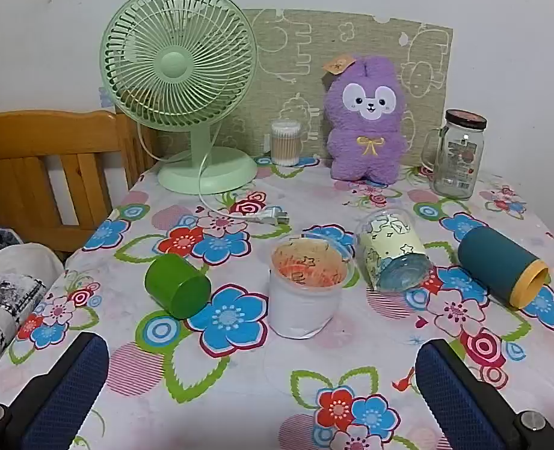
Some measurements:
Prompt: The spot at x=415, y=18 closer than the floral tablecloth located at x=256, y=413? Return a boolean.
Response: False

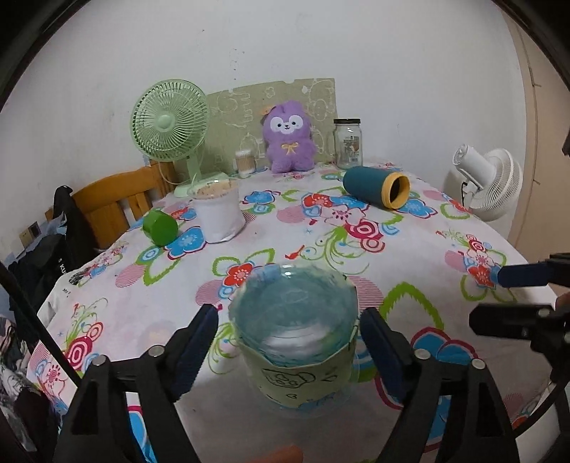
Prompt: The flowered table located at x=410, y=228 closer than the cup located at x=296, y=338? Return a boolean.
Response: False

